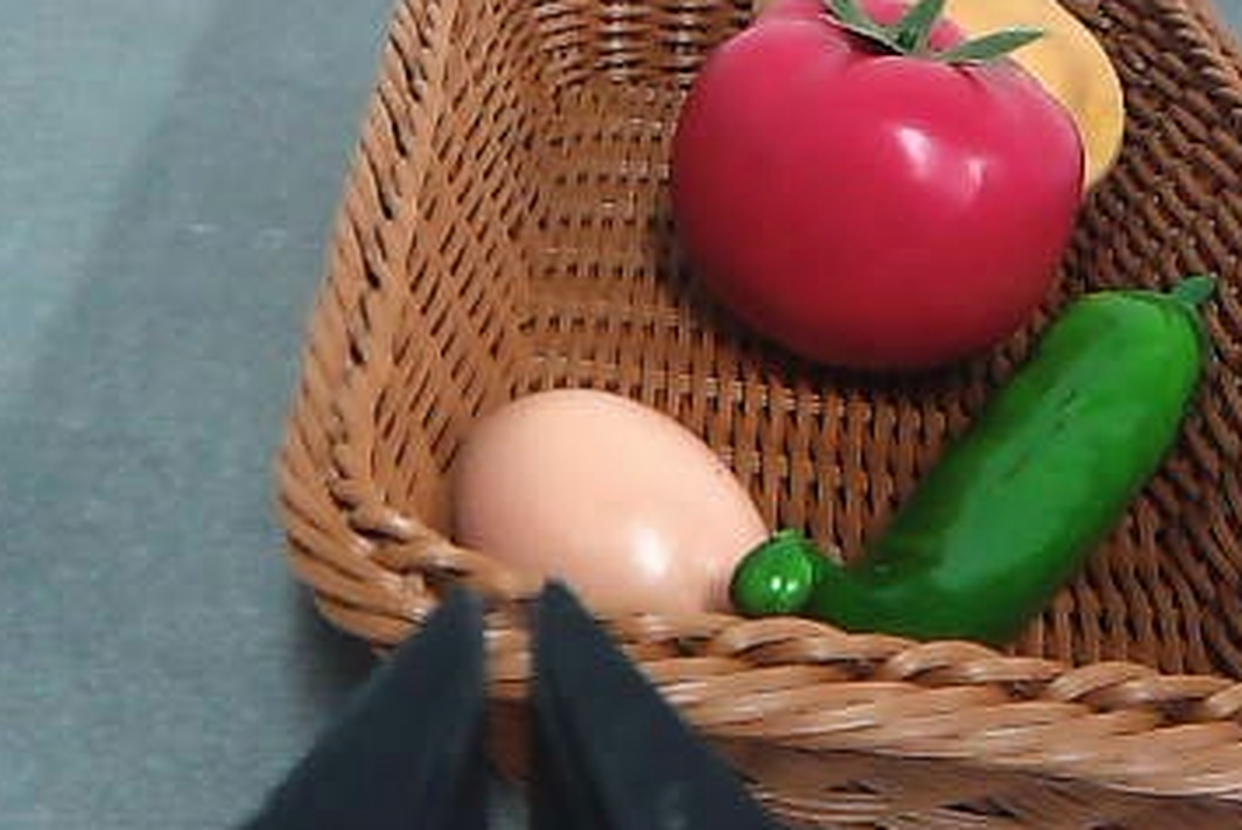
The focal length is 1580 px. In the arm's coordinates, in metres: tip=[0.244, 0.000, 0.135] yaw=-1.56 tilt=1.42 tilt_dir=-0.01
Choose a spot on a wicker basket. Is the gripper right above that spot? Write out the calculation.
Wicker basket: at (414, 288)
Where the gripper would land: below the image
Gap right in the image ≈ -0.011 m
Gap up in the image ≈ 0.132 m
Image right, in the arm's axes = (cos(yaw), sin(yaw)) = (cos(-1.56), sin(-1.56)) = (0.011, -1.000)
Image up, in the arm's axes = (-sin(yaw), cos(yaw)) = (1.000, 0.011)
Move = gap right * image right + gap up * image up = -0.011 * (0.011, -1.000) + 0.132 * (1.000, 0.011) = (0.132, 0.012) m
Goal = tip + move = (0.244, 0.000) + (0.132, 0.012) = (0.376, 0.012) m
Length of the move = sqrt(0.132^2 + 0.012^2) = 0.133 m
Lined up (within 0.02 m)? 0.133 >= 0.02, so no
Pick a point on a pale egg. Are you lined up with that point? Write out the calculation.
Pale egg: at (593, 502)
Where the gripper would land: below the image
Gap right in the image ≈ 0.020 m
Gap up in the image ≈ 0.100 m
Image right, in the arm's axes = (cos(yaw), sin(yaw)) = (cos(-1.56), sin(-1.56)) = (0.011, -1.000)
Image up, in the arm's axes = (-sin(yaw), cos(yaw)) = (1.000, 0.011)
Move = gap right * image right + gap up * image up = 0.020 * (0.011, -1.000) + 0.100 * (1.000, 0.011) = (0.100, -0.019) m
Goal = tip + move = (0.244, 0.000) + (0.100, -0.019) = (0.344, -0.019) m
Length of the move = sqrt(0.100^2 + (-0.019)^2) = 0.102 m
Lined up (within 0.02 m)? 0.102 >= 0.02, so no
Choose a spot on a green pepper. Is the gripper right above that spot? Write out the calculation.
Green pepper: at (1037, 460)
Where the gripper would land: below the image
Gap right in the image ≈ 0.100 m
Gap up in the image ≈ 0.131 m
Image right, in the arm's axes = (cos(yaw), sin(yaw)) = (cos(-1.56), sin(-1.56)) = (0.011, -1.000)
Image up, in the arm's axes = (-sin(yaw), cos(yaw)) = (1.000, 0.011)
Move = gap right * image right + gap up * image up = 0.100 * (0.011, -1.000) + 0.131 * (1.000, 0.011) = (0.132, -0.099) m
Goal = tip + move = (0.244, 0.000) + (0.132, -0.099) = (0.376, -0.099) m
Length of the move = sqrt(0.132^2 + (-0.099)^2) = 0.165 m
Lined up (within 0.02 m)? 0.165 >= 0.02, so no
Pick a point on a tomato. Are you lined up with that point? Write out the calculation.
Tomato: at (872, 187)
Where the gripper would land: below the image
Gap right in the image ≈ 0.075 m
Gap up in the image ≈ 0.175 m
Image right, in the arm's axes = (cos(yaw), sin(yaw)) = (cos(-1.56), sin(-1.56)) = (0.011, -1.000)
Image up, in the arm's axes = (-sin(yaw), cos(yaw)) = (1.000, 0.011)
Move = gap right * image right + gap up * image up = 0.075 * (0.011, -1.000) + 0.175 * (1.000, 0.011) = (0.176, -0.073) m
Goal = tip + move = (0.244, 0.000) + (0.176, -0.073) = (0.420, -0.073) m
Length of the move = sqrt(0.176^2 + (-0.073)^2) = 0.191 m
Lined up (within 0.02 m)? 0.191 >= 0.02, so no
